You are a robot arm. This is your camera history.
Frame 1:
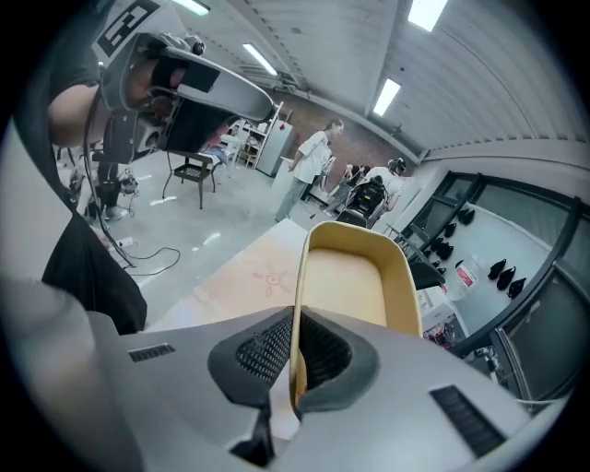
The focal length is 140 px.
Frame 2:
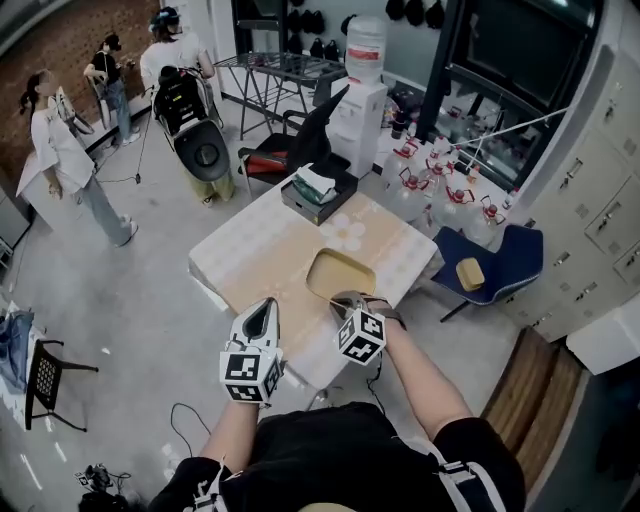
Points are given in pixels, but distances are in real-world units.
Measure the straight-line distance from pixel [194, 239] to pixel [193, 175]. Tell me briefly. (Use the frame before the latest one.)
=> Somewhere around 3 ft.
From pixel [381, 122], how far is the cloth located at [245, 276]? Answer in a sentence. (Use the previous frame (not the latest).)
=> My estimate is 17 ft.
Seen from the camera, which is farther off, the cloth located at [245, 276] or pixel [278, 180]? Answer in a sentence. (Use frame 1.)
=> Pixel [278, 180] lies farther out.
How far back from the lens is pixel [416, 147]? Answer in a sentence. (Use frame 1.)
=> The depth is 10 ft.
